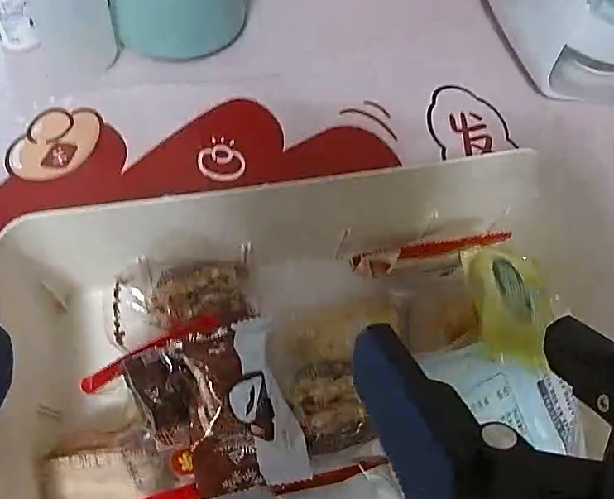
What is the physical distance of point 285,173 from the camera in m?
0.355

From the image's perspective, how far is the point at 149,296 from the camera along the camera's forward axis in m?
0.265

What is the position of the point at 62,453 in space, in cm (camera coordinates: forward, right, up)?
(21.8, -11.4, -10.5)

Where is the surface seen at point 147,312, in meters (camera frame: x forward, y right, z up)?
(0.261, -0.084, -0.035)

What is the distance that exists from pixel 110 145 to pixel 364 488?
28.3cm

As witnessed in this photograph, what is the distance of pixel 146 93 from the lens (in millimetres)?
369

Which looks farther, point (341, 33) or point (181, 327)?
point (341, 33)

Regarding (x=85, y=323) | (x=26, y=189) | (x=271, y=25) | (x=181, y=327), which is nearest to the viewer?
(x=181, y=327)

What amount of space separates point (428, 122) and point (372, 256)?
150 millimetres

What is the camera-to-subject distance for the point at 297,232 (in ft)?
0.937

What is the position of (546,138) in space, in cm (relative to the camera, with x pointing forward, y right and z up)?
(41.1, 21.8, 8.9)

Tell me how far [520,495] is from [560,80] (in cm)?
43.7

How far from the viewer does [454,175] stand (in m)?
0.278

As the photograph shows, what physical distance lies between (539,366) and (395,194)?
0.121 meters

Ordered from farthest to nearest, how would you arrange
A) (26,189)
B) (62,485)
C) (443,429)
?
(26,189) → (62,485) → (443,429)

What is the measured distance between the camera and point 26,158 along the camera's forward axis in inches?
12.92

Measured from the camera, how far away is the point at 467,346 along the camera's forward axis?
227 millimetres

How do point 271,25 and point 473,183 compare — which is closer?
point 473,183

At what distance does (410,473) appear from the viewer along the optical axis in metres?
0.092

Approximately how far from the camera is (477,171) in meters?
0.283

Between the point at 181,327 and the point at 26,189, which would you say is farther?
the point at 26,189

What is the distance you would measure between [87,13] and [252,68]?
14.0 cm

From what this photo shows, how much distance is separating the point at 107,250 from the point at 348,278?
0.488 feet
